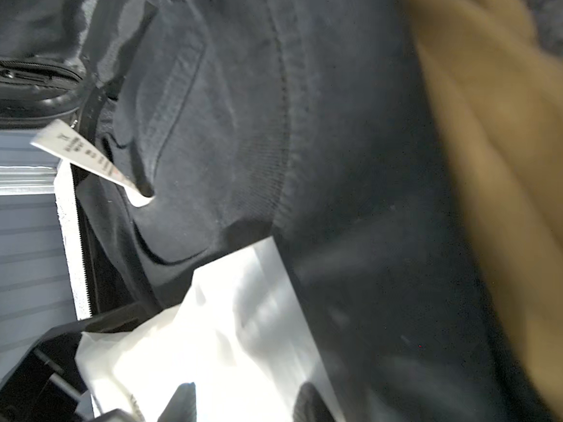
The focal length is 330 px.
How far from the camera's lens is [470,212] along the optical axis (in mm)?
72

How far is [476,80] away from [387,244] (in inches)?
1.43

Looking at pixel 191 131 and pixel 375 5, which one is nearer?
pixel 375 5

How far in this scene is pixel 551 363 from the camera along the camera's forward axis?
2.79 inches

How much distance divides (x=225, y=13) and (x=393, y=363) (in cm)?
9.2

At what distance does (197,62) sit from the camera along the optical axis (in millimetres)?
94

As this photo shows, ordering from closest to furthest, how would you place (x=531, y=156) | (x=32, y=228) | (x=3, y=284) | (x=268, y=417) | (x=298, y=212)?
(x=531, y=156)
(x=298, y=212)
(x=268, y=417)
(x=3, y=284)
(x=32, y=228)

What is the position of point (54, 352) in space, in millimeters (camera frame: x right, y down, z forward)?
(-148, 86, 196)

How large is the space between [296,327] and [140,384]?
96mm

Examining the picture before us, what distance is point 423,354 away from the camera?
7.9 centimetres

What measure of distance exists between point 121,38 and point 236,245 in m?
0.176

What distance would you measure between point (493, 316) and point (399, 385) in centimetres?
2.7

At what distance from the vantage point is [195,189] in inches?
4.45

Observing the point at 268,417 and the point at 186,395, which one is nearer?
the point at 186,395

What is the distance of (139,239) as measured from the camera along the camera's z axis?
0.586ft

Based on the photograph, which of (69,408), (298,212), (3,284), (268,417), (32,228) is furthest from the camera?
(32,228)

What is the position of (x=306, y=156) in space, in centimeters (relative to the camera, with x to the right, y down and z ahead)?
(0.6, -1.3, 8.4)

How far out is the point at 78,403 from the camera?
0.205 meters

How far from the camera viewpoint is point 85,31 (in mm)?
219

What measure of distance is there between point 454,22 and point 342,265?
0.057m

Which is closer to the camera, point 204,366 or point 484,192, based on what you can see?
point 484,192

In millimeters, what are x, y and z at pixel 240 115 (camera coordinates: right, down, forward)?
(-12, -25, 91)

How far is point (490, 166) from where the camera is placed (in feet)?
0.226
